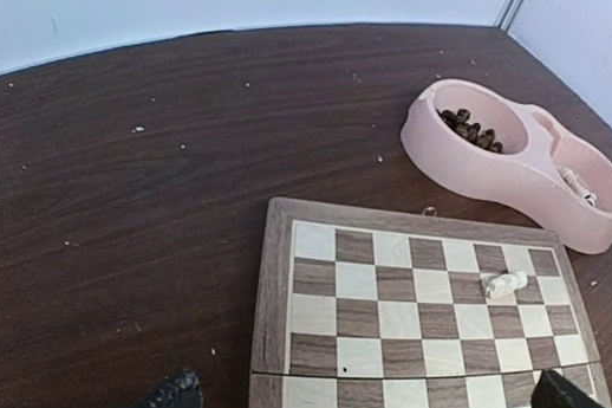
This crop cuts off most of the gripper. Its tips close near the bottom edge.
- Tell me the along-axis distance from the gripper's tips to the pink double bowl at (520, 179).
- about 307 millimetres
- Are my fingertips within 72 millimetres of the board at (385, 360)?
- no
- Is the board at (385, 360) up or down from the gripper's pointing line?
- down
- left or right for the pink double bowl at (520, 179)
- right
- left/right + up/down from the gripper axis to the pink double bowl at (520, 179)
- 161 millimetres right; 66 millimetres down
